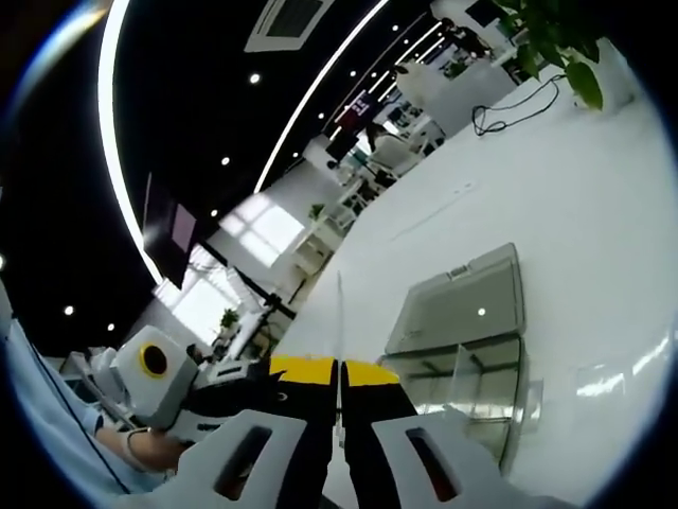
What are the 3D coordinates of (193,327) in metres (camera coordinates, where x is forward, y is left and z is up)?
(3.757, 2.992, -1.376)

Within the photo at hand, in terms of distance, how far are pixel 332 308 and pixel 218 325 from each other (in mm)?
4372

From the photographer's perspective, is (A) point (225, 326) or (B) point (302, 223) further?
(B) point (302, 223)

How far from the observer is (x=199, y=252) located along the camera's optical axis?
431.0 centimetres

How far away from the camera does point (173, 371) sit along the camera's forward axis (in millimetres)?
126

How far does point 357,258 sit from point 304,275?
14.858 ft

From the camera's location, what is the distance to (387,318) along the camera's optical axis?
1.218 ft

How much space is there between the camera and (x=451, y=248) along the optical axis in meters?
0.349

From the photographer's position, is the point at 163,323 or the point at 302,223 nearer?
the point at 163,323

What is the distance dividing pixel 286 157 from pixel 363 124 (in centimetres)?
344.5

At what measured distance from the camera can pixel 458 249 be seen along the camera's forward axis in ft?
1.086

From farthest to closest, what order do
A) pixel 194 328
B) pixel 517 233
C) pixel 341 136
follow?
pixel 194 328 > pixel 341 136 > pixel 517 233

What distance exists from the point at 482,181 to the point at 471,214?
110 mm

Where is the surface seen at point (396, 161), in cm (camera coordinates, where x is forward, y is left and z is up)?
(200.1, -56.0, 96.0)

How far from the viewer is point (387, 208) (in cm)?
90.2

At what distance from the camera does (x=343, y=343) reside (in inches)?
16.76

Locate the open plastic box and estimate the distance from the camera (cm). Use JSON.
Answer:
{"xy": [463, 310], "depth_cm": 21.2}

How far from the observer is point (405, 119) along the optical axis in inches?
196.04
